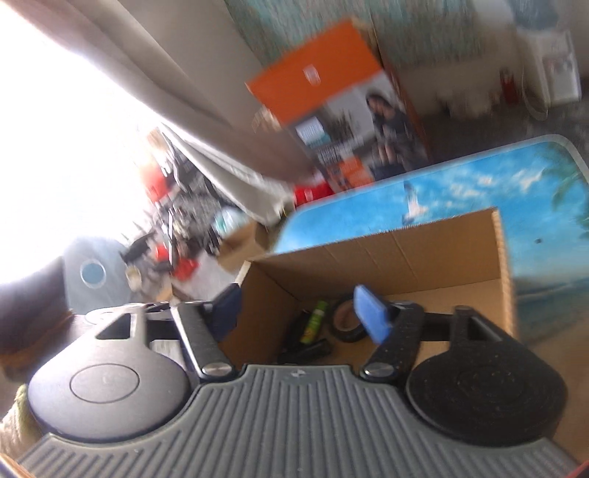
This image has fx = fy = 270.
Q1. Estimate how far from the lens the box at column 405, row 243 is.
A. 46.5 centimetres
B. 27.4 centimetres
A1. B. 27.4 centimetres

Q2. In the actual world, the surface at column 190, row 106 is how far from the surface at column 411, row 344?
A. 143.2 centimetres
B. 848.6 centimetres
C. 259.2 centimetres
D. 469.0 centimetres
A2. A. 143.2 centimetres

Q3. Tell me the distance from the camera to the tape roll at column 344, row 324.
A. 35.1 centimetres
B. 67.9 centimetres
C. 18.1 centimetres
D. 131.3 centimetres
A3. A. 35.1 centimetres

Q4. The surface at column 232, row 261 or the surface at column 411, row 344: which one is nearer the camera?
A. the surface at column 232, row 261
B. the surface at column 411, row 344
A4. B. the surface at column 411, row 344

Q5. Say the depth of the surface at column 190, row 106.
A. 75.3 centimetres
B. 197.4 centimetres
C. 121.9 centimetres
A5. C. 121.9 centimetres

Q6. Which is closest to the camera between the surface at column 219, row 151 and the surface at column 345, row 139?
A. the surface at column 345, row 139
B. the surface at column 219, row 151
A6. A. the surface at column 345, row 139

